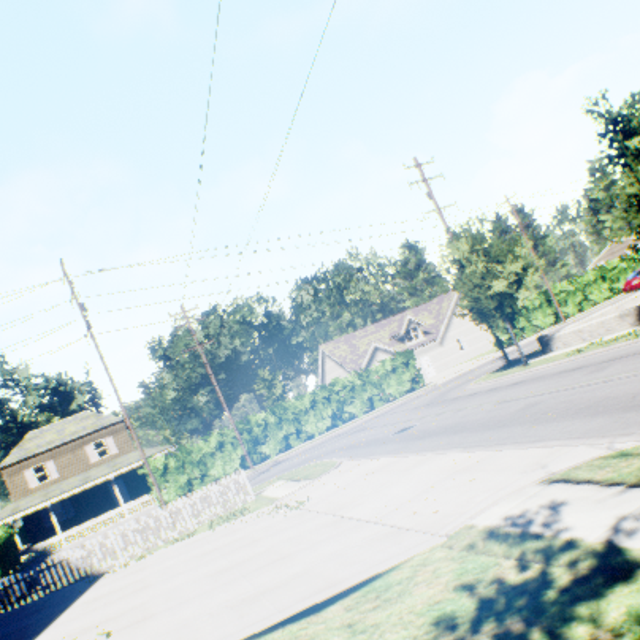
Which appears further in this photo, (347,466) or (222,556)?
(347,466)

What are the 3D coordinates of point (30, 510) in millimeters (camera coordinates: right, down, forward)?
(-22275, 14817, 36705)

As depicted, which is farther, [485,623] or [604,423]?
[604,423]

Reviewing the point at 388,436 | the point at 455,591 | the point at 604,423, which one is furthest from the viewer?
the point at 388,436

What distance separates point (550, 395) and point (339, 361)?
3788cm

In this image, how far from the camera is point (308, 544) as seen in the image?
8.99 metres

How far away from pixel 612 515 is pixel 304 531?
644cm

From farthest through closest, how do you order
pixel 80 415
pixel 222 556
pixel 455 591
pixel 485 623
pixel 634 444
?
pixel 80 415 → pixel 222 556 → pixel 634 444 → pixel 455 591 → pixel 485 623

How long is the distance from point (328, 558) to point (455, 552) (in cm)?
229

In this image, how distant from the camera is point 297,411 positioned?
36427 millimetres

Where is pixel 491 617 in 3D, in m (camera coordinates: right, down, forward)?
(1.60, 2.78, 4.43)

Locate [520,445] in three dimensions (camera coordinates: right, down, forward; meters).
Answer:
(4.01, 2.59, 10.02)

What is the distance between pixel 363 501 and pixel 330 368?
44.6 m

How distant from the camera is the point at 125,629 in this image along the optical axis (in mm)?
7344

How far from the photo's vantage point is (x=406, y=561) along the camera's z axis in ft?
21.6

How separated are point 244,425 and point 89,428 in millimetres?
16547

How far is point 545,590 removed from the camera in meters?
4.53

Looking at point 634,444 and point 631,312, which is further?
point 631,312

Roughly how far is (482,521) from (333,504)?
5.89m

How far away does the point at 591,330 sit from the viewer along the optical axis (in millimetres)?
22544

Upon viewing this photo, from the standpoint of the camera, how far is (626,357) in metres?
15.2

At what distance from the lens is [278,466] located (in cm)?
2773

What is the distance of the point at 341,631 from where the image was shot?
17.1 feet
